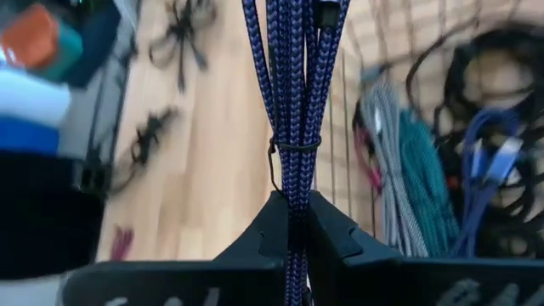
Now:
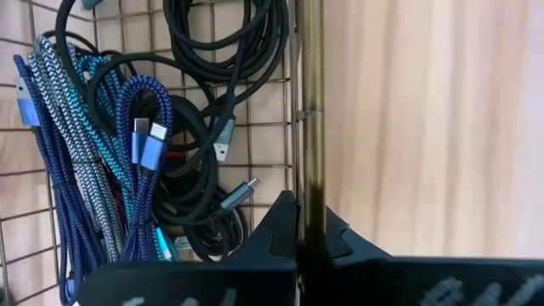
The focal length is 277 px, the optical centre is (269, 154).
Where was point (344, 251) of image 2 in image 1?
on the gripper
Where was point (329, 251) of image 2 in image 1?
on the gripper
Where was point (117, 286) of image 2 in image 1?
on the gripper
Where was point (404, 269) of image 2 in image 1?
on the gripper
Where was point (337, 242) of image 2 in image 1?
on the gripper
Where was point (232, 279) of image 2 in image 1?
on the gripper
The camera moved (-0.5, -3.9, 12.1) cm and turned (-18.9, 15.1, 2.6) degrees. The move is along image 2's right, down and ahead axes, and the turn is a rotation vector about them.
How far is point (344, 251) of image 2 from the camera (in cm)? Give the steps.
Match in image 1: it moves with the camera, so can't triangulate
Estimated depth: about 6.2 cm
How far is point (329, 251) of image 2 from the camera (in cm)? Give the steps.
Match in image 1: it moves with the camera, so can't triangulate
Estimated depth: about 6.4 cm
